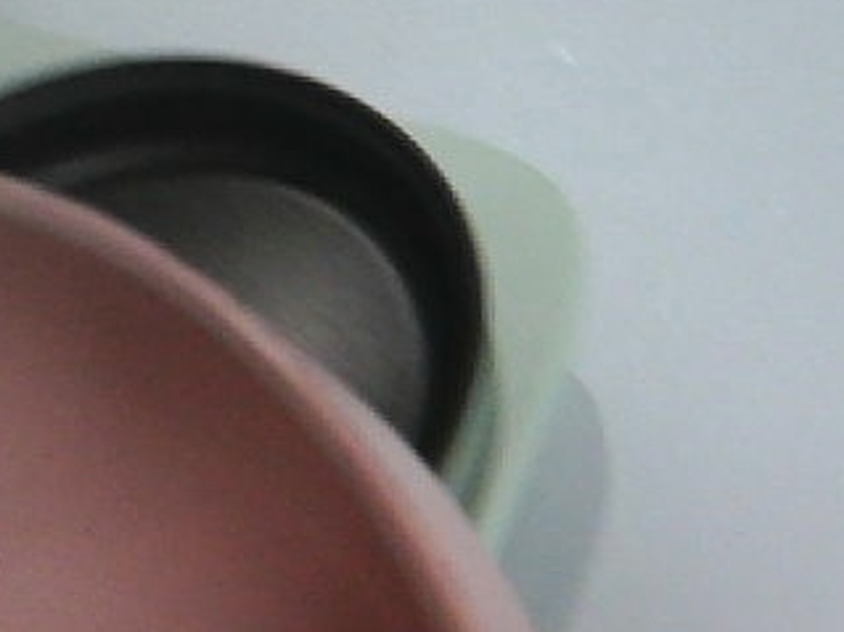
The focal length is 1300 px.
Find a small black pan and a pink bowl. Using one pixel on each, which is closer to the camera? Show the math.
Small black pan: at (276, 183), depth ≈ 32.3 cm
Pink bowl: at (93, 596), depth ≈ 14.8 cm
Comparison: 14.8 < 32.3
Closer: pink bowl
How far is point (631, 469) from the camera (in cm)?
35.6
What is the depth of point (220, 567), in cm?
14.5
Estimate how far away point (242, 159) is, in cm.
32.3
